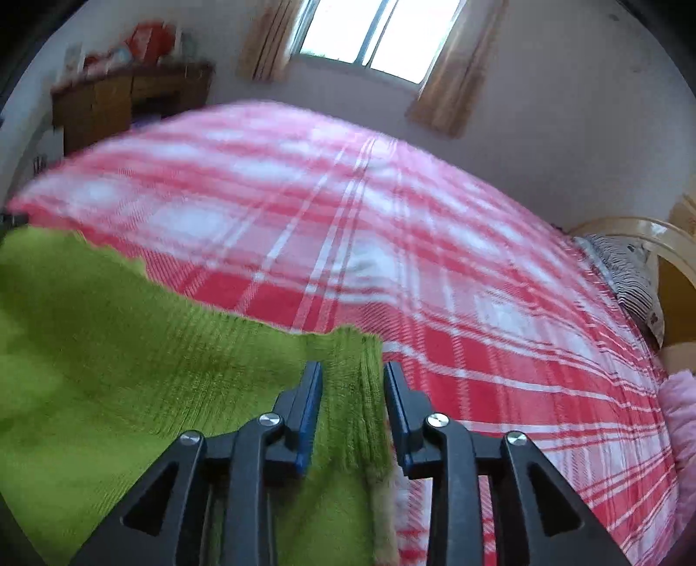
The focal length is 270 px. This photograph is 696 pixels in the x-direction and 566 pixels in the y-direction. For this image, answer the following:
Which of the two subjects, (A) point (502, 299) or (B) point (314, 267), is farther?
(A) point (502, 299)

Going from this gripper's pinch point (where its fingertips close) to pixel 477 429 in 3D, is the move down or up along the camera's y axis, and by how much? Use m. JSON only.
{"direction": "down", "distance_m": 0.050}

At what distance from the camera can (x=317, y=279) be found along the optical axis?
0.658ft

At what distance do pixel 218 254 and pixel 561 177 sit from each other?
7.564ft

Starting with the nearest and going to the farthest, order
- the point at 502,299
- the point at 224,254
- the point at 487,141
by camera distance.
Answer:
the point at 224,254, the point at 502,299, the point at 487,141

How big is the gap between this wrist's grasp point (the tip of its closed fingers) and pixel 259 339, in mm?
53

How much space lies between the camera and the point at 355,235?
0.843 ft

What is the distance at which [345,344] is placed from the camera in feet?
0.491

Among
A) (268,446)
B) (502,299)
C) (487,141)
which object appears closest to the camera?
(268,446)

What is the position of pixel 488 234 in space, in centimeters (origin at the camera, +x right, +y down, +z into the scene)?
(25.4, -11.9, 43.4)

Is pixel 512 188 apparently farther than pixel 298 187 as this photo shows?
Yes

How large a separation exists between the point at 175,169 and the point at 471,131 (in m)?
1.868

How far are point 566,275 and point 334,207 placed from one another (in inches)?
22.67

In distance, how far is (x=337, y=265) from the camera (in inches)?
8.55

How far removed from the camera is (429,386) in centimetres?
16.2

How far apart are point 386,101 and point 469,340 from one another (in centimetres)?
185.4

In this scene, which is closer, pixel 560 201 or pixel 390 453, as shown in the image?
pixel 390 453

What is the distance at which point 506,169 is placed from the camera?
1535 mm

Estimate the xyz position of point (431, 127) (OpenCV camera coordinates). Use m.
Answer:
(0.557, -1.171, 1.499)

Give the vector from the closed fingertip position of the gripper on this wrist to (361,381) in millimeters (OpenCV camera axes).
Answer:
(5, 5, 3)

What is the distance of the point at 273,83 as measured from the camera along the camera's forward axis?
1.401 meters

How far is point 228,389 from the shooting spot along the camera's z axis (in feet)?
0.374

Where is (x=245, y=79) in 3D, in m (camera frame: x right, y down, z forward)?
(-0.768, -1.617, 1.359)

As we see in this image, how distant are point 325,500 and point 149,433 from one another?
8.3 cm

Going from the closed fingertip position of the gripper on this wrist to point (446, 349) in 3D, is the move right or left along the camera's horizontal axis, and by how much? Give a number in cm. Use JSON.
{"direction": "right", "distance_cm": 7.2}

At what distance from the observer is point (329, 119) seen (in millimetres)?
864

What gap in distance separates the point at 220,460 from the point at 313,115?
1.124 m
